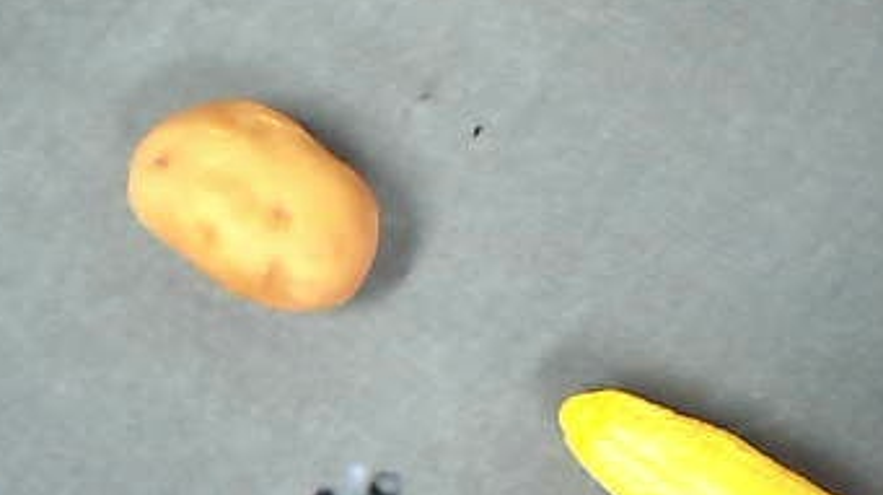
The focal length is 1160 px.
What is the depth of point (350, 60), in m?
0.45
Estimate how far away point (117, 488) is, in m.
0.42
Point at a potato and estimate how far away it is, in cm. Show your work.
Location: (234, 185)
Edges: (155, 126), (362, 281)
Span in pixels = sqrt((362 - 155)^2 + (281 - 126)^2) = 259 px
Real span ≈ 8.9 cm
Depth = focal length * real span / span in pixels = 1160 * 8.9 / 259 = 39.9 cm
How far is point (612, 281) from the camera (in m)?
0.43
